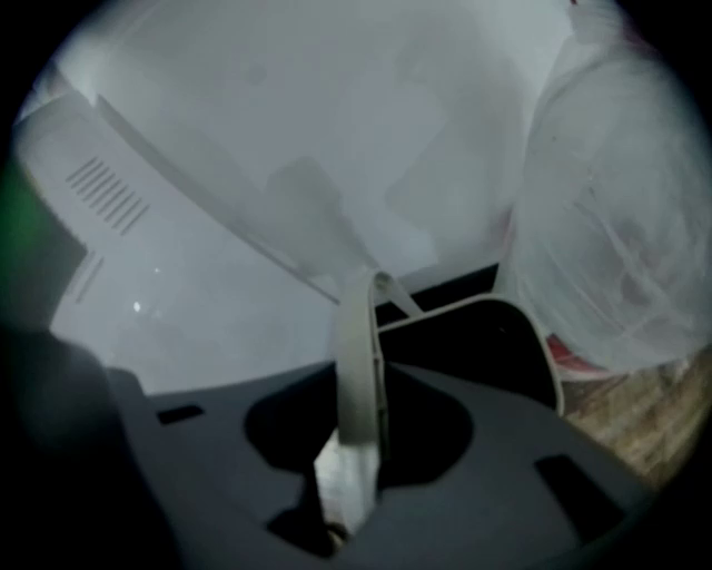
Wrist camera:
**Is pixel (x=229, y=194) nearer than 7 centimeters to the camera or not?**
Nope.

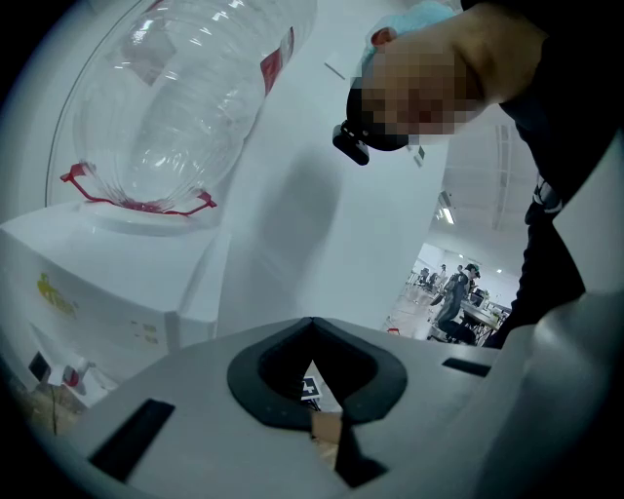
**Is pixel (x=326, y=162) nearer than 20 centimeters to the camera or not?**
Nope.

